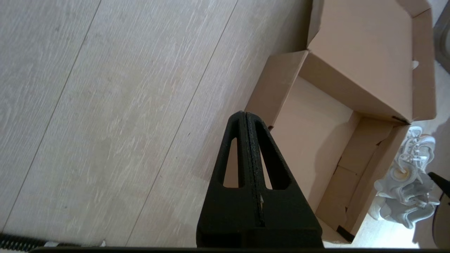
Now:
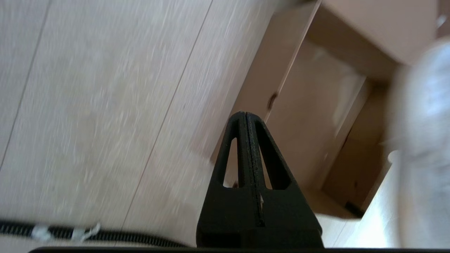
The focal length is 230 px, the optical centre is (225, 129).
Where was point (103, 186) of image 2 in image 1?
[111, 205]
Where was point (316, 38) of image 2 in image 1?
[308, 77]
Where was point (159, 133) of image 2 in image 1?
[166, 157]
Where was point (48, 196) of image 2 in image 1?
[60, 214]
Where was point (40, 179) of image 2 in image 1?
[55, 197]
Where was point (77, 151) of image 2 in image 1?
[91, 172]
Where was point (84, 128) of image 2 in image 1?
[99, 151]
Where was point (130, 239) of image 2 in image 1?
out of view
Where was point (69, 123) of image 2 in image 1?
[86, 147]
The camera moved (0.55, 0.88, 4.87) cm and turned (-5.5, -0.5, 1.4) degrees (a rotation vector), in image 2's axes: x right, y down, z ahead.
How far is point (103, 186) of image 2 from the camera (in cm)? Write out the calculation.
Match in image 1: (111, 205)
Lens distortion: small
Without the rotation = (111, 205) rotated by (5.5, 0.5, -1.4) degrees = (118, 184)
Parallax in x = 118 - 103 = 15 px
Pixels from centre = 118 - 225 = -107 px
Depth = (focal length * move right - pixels from centre * move ahead) / parallax = (230 * 0.55 - (-107) * 4.87) / 15 = (126.5 - (-521.09)) / 15 = 647.59 / 15 = 43.2 cm
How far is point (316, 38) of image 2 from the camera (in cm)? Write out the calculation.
Match in image 1: (308, 77)
Lens distortion: small
Without the rotation = (308, 77) rotated by (5.5, 0.5, -1.4) degrees = (311, 51)
Parallax in y = 51 - 38 = 13 px
Pixels from centre = 51 - 129 = -78 px
Depth = (focal length * move down - pixels from centre * move ahead) / parallax = (230 * 0.88 - (-78) * 4.87) / 13 = (202.4 - (-379.86)) / 13 = 582.26 / 13 = 44.8 cm
